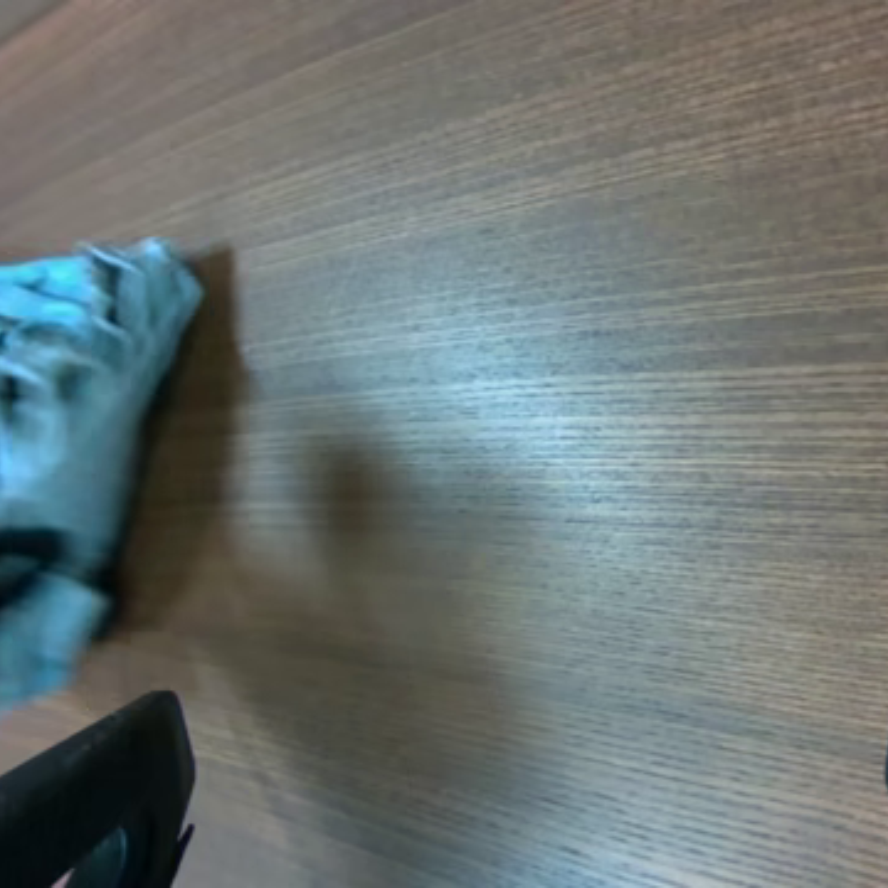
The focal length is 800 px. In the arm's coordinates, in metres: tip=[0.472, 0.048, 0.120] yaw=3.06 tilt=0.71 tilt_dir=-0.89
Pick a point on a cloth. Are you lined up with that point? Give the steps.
Cloth: at (30, 346)
Spot straight below the gripper: (816, 604)
Offset right in the picture ≈ -0.291 m
Offset up in the picture ≈ 0.086 m
Picture right, in the arm's axes = (cos(yaw), sin(yaw)) = (cos(3.06), sin(3.06)) = (-0.997, 0.082)
Picture up, in the arm's axes = (-sin(yaw), cos(yaw)) = (-0.082, -0.997)
Move = offset right · picture right + offset up · picture up = -0.291 · (-0.997, 0.082) + 0.086 · (-0.082, -0.997) = (0.283, -0.110) m
Target = tip + move = (0.472, 0.048) + (0.283, -0.110) = (0.755, -0.062) m
Length of the move = √(0.283² + (-0.110)²) = 0.304 m
Lined up (within 0.02 m)? 0.304 ≥ 0.02, so no
